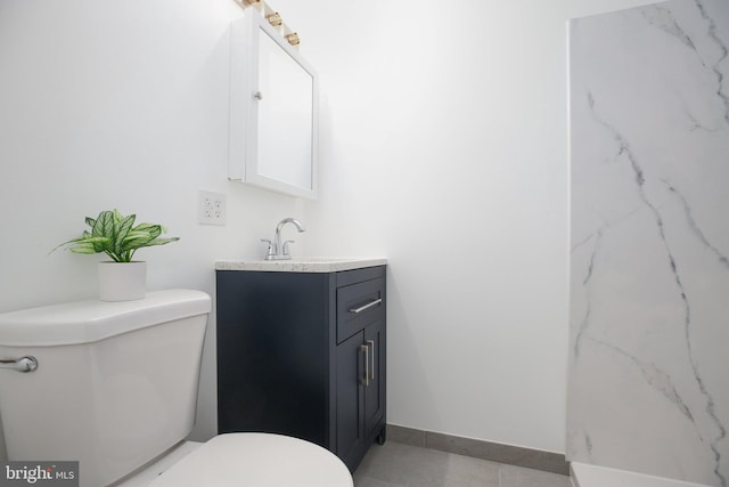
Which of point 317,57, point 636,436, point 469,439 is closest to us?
point 636,436

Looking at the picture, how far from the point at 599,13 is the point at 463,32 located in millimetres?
540

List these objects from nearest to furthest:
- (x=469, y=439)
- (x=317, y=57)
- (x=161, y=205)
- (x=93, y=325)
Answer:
(x=93, y=325), (x=161, y=205), (x=469, y=439), (x=317, y=57)

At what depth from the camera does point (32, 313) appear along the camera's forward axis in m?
0.70

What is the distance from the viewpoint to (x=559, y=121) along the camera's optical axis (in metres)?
1.43

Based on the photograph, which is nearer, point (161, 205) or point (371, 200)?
point (161, 205)

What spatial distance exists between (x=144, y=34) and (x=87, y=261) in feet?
2.25

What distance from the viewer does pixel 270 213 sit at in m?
1.60

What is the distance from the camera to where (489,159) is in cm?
153

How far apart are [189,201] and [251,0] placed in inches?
33.8

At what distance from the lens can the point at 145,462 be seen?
75 cm

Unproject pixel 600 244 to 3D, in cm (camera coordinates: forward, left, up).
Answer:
(131, -91, 0)

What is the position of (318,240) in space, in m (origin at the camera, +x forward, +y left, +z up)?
(1.83, 0.25, 0.02)

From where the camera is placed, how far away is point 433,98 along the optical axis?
1.62 m

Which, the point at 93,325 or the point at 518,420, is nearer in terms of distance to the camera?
the point at 93,325

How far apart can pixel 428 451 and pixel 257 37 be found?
1920 millimetres

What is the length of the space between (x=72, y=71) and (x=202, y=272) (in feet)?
2.15

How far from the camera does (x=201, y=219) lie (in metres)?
1.21

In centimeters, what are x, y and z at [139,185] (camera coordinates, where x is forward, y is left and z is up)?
(100, 66, 17)

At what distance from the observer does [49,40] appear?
80cm

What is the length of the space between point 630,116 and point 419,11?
40.9 inches

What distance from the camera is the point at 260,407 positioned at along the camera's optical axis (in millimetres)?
1148

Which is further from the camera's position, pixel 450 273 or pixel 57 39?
pixel 450 273
